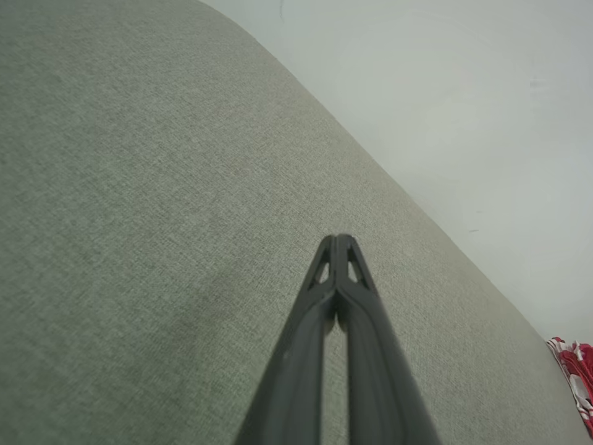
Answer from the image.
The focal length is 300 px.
hey which is further back, pixel (422, 164) or pixel (397, 282)
Answer in JSON. Answer: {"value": "pixel (422, 164)"}
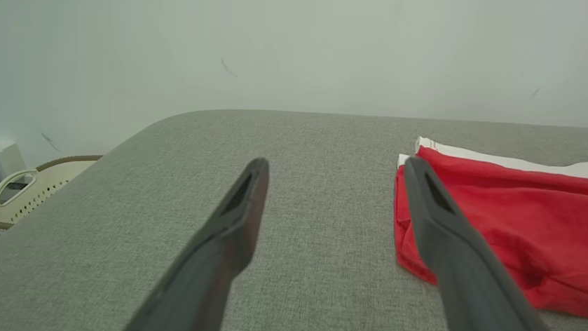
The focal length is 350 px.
hey which is further back, pixel (97, 190) or pixel (26, 66)
Answer in JSON. Answer: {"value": "pixel (26, 66)"}
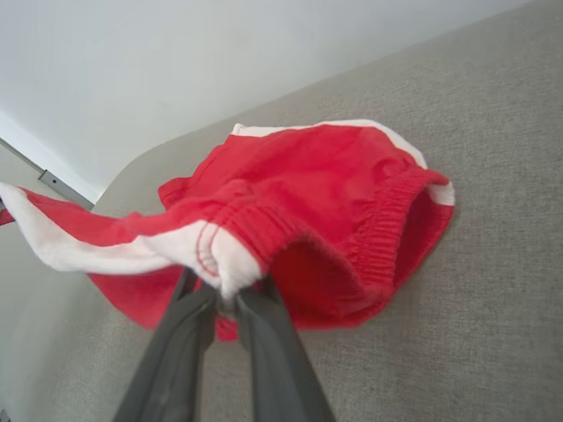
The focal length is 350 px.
hey which is further back, pixel (164, 32) or pixel (81, 83)
Answer in JSON. Answer: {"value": "pixel (81, 83)"}
